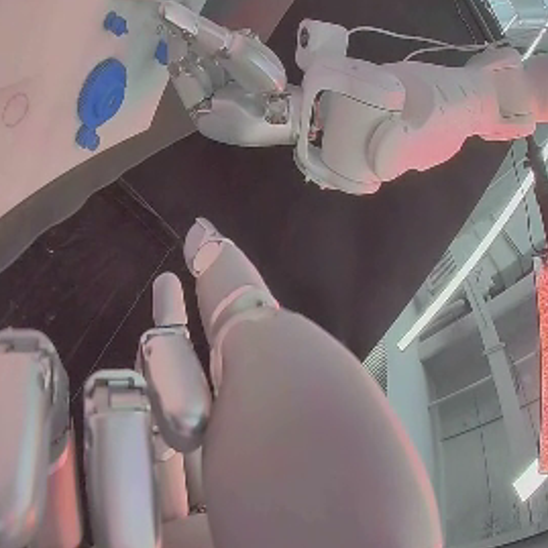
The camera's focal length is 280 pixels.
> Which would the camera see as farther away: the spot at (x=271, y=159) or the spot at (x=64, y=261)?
the spot at (x=271, y=159)
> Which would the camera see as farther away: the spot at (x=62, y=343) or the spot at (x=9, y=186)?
the spot at (x=62, y=343)
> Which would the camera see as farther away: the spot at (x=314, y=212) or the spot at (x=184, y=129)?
the spot at (x=314, y=212)
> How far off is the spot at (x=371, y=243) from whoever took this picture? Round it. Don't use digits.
forty-seven inches
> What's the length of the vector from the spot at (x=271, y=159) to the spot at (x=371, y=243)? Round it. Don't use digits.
twenty inches
